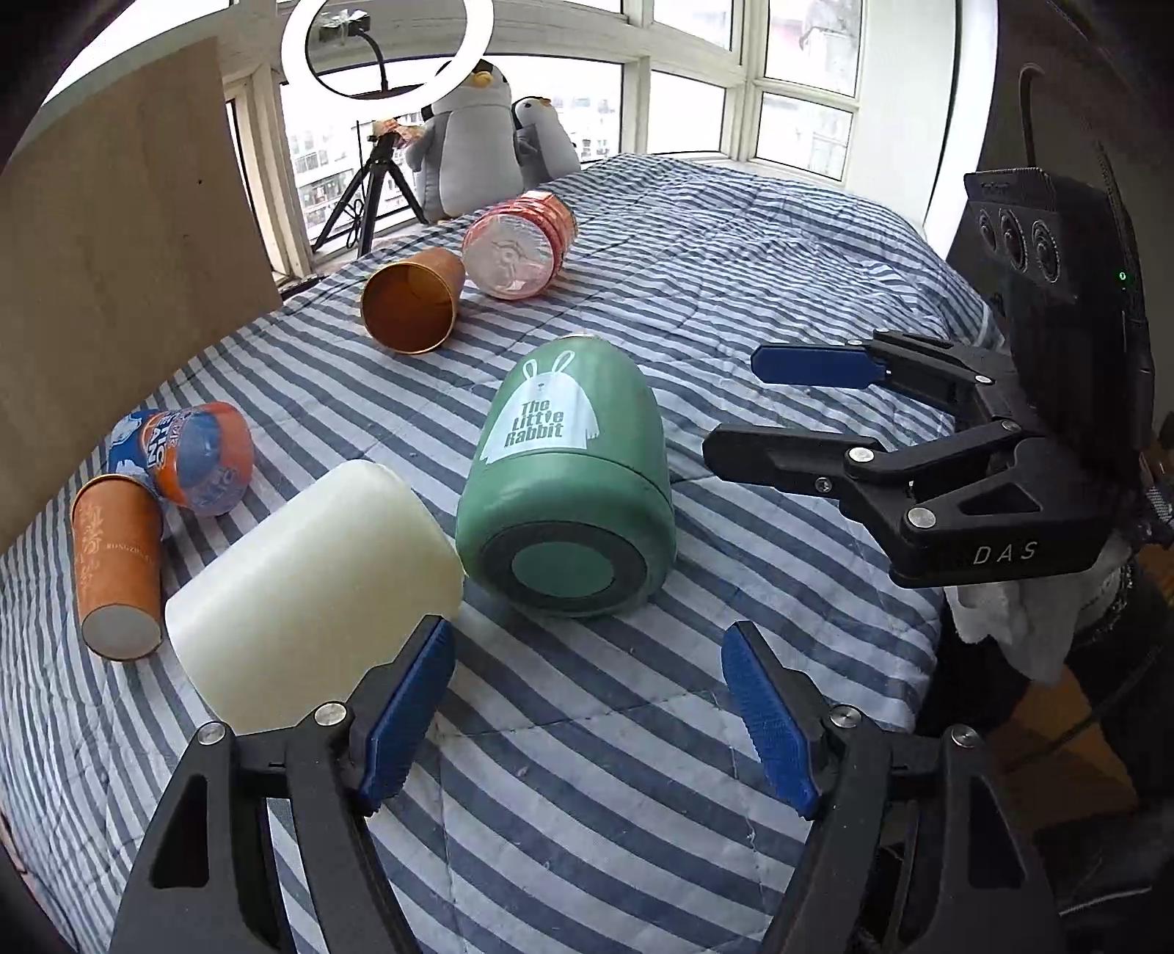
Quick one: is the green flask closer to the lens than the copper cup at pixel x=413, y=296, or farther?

closer

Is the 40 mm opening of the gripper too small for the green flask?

Yes

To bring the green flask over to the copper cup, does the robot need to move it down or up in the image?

up

